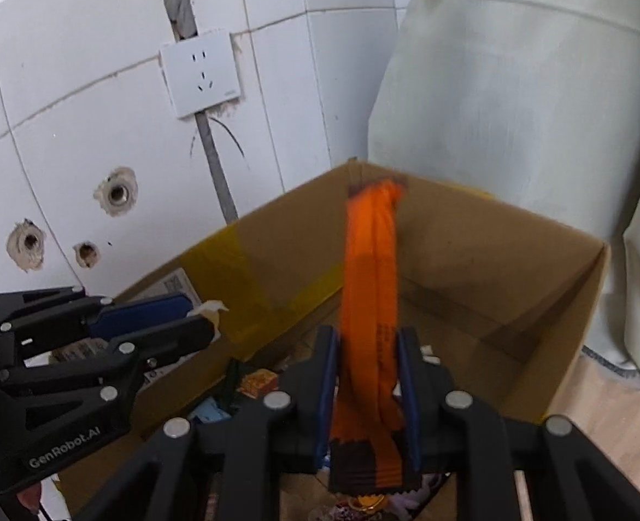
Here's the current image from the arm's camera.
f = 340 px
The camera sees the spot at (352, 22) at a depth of 28 cm.
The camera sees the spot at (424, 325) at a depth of 31 cm.
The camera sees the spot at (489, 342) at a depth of 27 cm.
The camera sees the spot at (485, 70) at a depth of 19 cm.
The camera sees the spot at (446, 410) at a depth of 7 cm.
